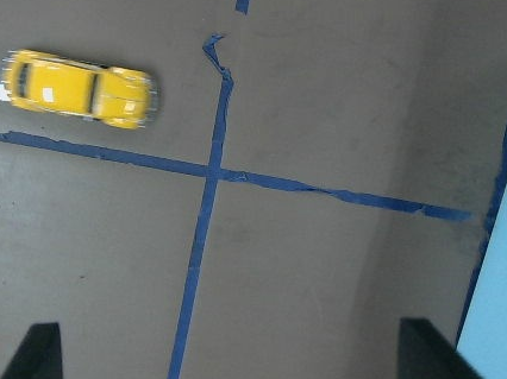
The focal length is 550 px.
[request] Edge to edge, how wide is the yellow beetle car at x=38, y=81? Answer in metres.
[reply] I'd say 0.044 metres.
